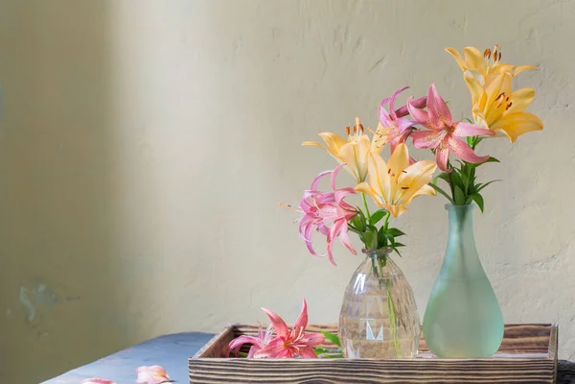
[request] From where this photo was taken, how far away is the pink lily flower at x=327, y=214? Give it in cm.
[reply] 145
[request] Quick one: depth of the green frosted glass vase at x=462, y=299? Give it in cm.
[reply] 143
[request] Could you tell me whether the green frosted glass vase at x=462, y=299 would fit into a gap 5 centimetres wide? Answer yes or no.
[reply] no
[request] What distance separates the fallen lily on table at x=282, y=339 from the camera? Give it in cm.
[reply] 149
